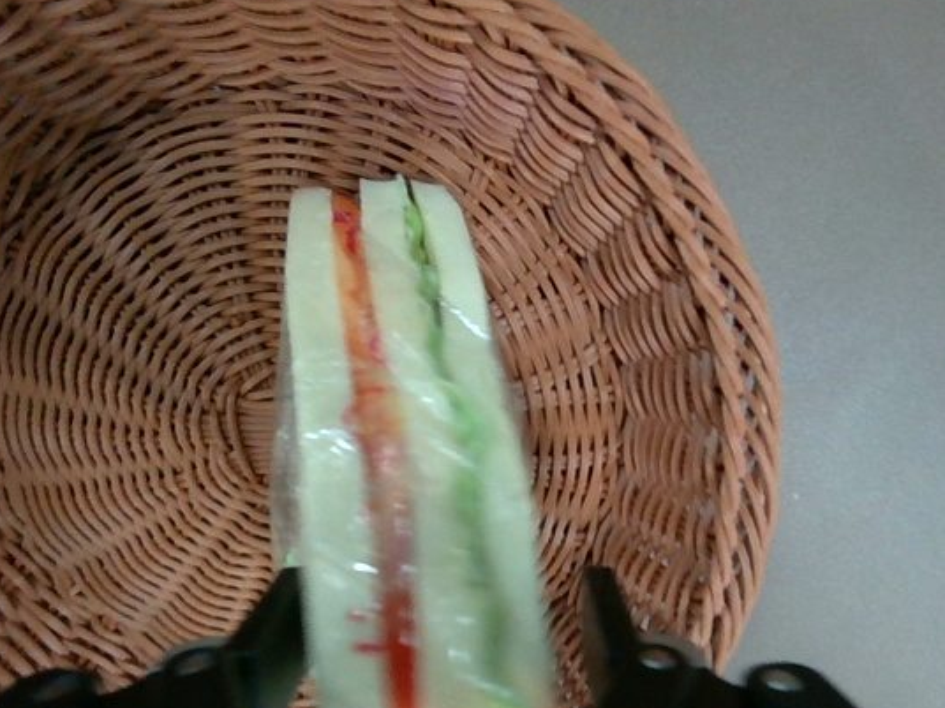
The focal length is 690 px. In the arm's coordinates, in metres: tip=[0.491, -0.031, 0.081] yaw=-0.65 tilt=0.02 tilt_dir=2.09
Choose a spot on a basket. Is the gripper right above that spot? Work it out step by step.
Basket: at (147, 95)
Spot straight below the gripper: (467, 595)
Offset right in the image ≈ -0.096 m
Offset up in the image ≈ 0.129 m
Image right, in the arm's axes = (cos(yaw), sin(yaw)) = (cos(-0.65), sin(-0.65)) = (0.796, -0.605)
Image up, in the arm's axes = (-sin(yaw), cos(yaw)) = (0.605, 0.796)
Move = offset right * image right + offset up * image up = -0.096 * (0.796, -0.605) + 0.129 * (0.605, 0.796) = (0.002, 0.161) m
New position = tip + move = (0.491, -0.031) + (0.002, 0.161) = (0.493, 0.130) m
Distance to move = sqrt(0.002^2 + 0.161^2) = 0.161 m
Lined up (within 0.02 m)? 0.161 >= 0.02, so no
